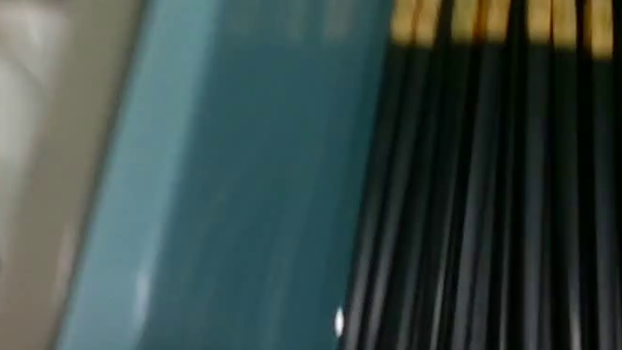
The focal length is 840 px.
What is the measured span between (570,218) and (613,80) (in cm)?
4.5

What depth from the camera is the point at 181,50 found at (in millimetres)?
174

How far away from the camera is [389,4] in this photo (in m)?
0.270

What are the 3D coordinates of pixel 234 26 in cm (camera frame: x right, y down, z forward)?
(-1.6, -3.2, 18.5)

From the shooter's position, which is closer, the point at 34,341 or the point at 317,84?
the point at 34,341

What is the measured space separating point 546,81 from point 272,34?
0.289ft

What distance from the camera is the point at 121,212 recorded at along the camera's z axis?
167 millimetres

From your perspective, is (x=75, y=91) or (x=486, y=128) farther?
(x=486, y=128)

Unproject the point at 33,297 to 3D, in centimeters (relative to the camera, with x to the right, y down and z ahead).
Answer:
(-5.3, 2.3, 16.4)

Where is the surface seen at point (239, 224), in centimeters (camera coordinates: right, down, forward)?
(-1.6, 1.1, 19.3)

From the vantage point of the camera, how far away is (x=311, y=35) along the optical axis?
22.3 cm

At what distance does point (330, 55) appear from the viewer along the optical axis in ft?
0.776

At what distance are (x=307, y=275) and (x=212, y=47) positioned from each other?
78 mm

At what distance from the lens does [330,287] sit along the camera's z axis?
0.244m

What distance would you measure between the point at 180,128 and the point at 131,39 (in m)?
0.023

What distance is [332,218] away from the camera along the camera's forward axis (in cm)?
24.5

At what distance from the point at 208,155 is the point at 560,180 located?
10.5 cm

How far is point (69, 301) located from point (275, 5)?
8.4 cm

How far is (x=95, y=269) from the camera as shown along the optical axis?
0.165 metres

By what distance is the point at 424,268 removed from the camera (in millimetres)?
233
